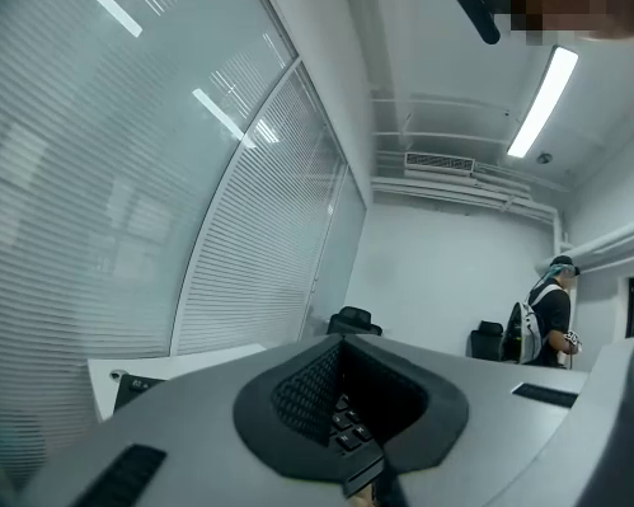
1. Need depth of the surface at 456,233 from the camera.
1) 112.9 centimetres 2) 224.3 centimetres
2
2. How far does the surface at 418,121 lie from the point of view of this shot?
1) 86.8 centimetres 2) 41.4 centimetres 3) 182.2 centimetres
3
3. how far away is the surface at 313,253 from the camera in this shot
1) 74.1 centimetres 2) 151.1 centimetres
2
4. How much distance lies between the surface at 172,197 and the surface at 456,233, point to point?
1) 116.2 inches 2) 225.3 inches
1
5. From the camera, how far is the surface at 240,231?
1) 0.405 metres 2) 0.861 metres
2
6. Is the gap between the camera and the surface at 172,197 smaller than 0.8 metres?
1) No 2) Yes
2
